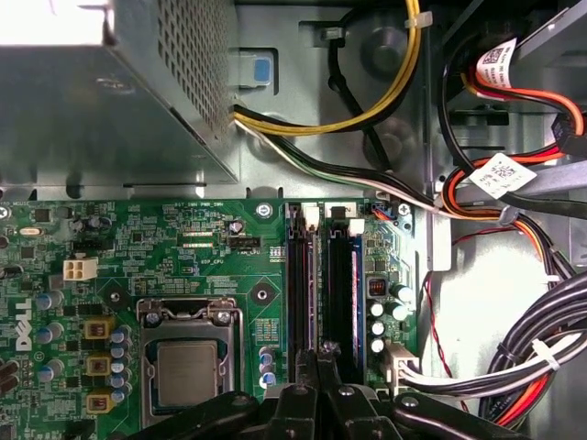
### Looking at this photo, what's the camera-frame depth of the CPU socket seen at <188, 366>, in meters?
0.181 meters

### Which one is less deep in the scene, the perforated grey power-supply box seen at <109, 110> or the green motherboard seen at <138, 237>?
the perforated grey power-supply box

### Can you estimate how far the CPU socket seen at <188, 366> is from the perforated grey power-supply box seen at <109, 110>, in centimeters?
14.5 centimeters

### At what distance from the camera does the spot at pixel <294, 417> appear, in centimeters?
8.6 centimeters

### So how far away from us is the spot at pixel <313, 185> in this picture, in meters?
0.198 meters

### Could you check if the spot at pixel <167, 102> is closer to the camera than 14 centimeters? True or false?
true

